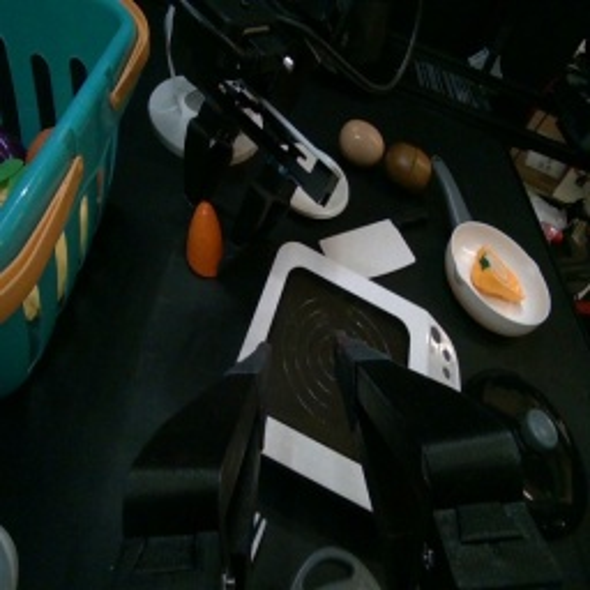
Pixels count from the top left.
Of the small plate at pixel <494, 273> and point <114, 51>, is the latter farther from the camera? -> No.
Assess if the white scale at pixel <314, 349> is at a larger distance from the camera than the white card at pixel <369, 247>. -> No.
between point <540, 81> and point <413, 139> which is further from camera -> Point <540, 81>.
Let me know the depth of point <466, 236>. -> Around 41.7 cm.
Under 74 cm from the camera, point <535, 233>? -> Yes.
